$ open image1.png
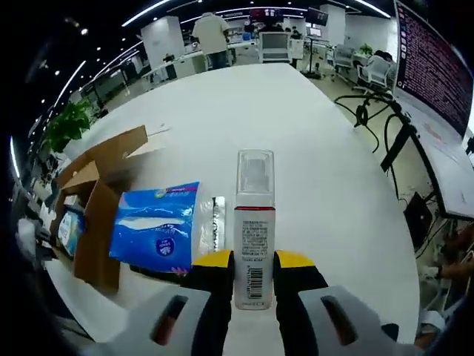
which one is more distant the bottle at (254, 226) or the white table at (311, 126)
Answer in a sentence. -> Measured from the camera, the farther of the bottle at (254, 226) and the white table at (311, 126) is the white table.
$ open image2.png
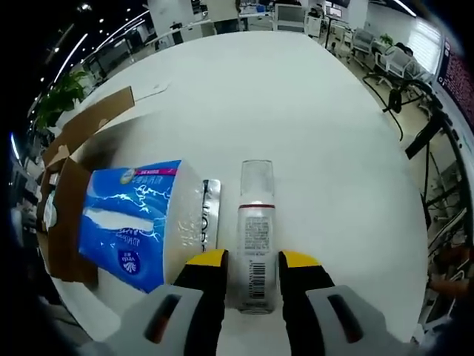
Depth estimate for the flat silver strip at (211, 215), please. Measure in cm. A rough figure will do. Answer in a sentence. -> The flat silver strip at (211, 215) appears at a camera distance of 14 cm.
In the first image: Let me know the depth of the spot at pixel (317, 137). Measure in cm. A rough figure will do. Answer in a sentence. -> The picture puts the spot at pixel (317, 137) at a depth of 27 cm.
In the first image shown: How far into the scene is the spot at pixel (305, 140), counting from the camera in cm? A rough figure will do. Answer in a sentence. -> Seen from the camera, the spot at pixel (305, 140) lies at a depth of 27 cm.
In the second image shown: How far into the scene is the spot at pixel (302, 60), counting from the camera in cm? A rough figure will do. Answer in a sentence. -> From where the picture was taken, the spot at pixel (302, 60) is about 30 cm away.
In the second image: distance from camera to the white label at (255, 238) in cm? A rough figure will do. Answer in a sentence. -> The white label at (255, 238) sits 9 cm from the camera.
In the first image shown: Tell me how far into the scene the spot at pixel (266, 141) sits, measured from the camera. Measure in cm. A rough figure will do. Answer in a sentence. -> Looking through the camera, the spot at pixel (266, 141) is about 28 cm away.
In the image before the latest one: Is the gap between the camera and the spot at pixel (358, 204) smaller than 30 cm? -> Yes
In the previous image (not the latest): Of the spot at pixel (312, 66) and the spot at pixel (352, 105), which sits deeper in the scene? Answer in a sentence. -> Comparing the spot at pixel (352, 105) and the spot at pixel (312, 66), the more distant object is the spot at pixel (312, 66).
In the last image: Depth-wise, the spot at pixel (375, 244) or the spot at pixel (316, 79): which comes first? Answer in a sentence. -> Between the spot at pixel (316, 79) and the spot at pixel (375, 244), the nearer to the camera turns out to be the spot at pixel (375, 244).
